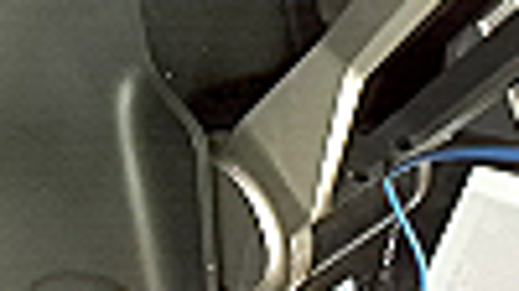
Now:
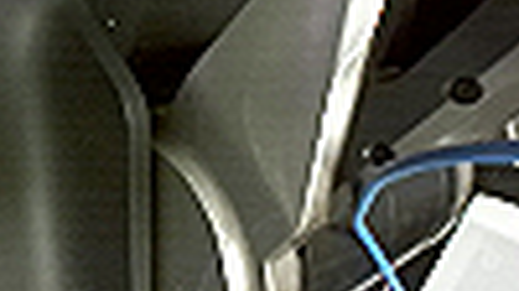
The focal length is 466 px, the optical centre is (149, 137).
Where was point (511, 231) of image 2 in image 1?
[510, 197]
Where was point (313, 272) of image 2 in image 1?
[320, 233]
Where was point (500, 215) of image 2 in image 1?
[500, 185]
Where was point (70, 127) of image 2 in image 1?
[155, 154]
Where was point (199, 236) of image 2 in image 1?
[246, 216]
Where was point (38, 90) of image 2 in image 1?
[133, 132]
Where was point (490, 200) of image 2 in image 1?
[489, 171]
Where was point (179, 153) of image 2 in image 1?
[228, 165]
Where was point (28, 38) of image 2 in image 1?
[125, 100]
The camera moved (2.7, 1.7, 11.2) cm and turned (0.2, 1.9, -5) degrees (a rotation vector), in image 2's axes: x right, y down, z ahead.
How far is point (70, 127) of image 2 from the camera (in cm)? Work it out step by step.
Match in image 1: (155, 154)
Lens distortion: small
With the camera's turn undone = (155, 154) rotated by (-0.2, -1.9, 5) degrees = (138, 155)
Parallax in x = 138 − 70 = 68 px
Pixels from centre = 138 − 149 = -11 px
Depth = (focal length × move right − pixels from centre × move ahead) / parallax = (466 × 2.7 − (-11) × 11.2) / 68 = (1258.2 − (-123.2)) / 68 = 1381.4 / 68 = 20.3 cm
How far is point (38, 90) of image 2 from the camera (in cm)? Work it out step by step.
Match in image 1: (133, 132)
Lens distortion: small
With the camera's turn undone = (133, 132) rotated by (-0.2, -1.9, 5) degrees = (118, 132)
Parallax in x = 118 − 38 = 80 px
Pixels from centre = 118 − 149 = -31 px
Depth = (focal length × move right − pixels from centre × move ahead) / parallax = (466 × 2.7 − (-31) × 11.2) / 80 = (1258.2 − (-347.2)) / 80 = 1605.4 / 80 = 20.1 cm
